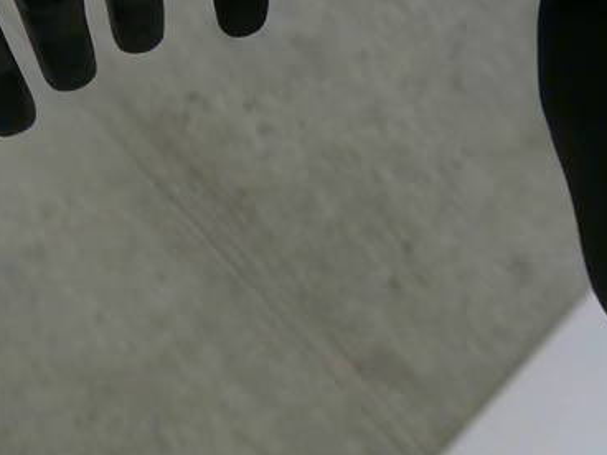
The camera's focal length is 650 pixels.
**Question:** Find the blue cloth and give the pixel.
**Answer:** no blue cloth in view

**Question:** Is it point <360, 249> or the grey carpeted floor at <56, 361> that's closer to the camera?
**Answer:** the grey carpeted floor at <56, 361>

